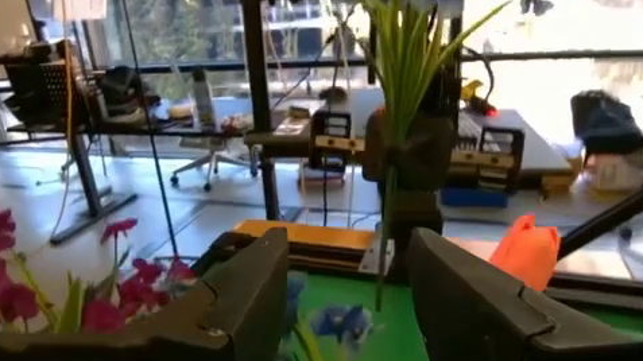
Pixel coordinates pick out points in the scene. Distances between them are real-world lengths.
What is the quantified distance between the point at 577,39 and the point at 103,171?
3786 mm

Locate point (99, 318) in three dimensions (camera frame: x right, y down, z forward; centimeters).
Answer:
(-14.8, 9.2, 28.7)

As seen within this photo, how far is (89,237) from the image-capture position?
9.242 ft

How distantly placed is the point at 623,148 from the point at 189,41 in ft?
10.905

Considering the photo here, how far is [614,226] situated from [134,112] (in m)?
2.346

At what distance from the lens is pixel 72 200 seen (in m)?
3.309

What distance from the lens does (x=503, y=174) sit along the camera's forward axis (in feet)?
1.218

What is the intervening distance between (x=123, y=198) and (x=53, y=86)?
4.187 ft

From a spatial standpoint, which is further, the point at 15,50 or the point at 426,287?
the point at 15,50

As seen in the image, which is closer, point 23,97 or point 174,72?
point 23,97

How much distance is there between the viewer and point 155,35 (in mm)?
3683

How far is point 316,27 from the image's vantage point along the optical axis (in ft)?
11.081

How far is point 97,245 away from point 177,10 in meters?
2.038

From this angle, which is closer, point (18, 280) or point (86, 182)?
point (18, 280)

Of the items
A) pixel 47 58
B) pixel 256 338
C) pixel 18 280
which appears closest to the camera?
pixel 256 338

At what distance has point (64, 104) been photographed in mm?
2228

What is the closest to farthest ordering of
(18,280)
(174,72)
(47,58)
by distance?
1. (18,280)
2. (47,58)
3. (174,72)

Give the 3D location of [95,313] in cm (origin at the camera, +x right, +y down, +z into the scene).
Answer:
(-15.2, 8.9, 29.1)

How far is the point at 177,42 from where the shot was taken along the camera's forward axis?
3665 mm

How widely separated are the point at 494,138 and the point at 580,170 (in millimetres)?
3149

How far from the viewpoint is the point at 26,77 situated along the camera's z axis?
2.228m

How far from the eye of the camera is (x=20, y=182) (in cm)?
372.4

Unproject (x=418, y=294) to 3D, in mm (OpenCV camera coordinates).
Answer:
(22, 25, 98)
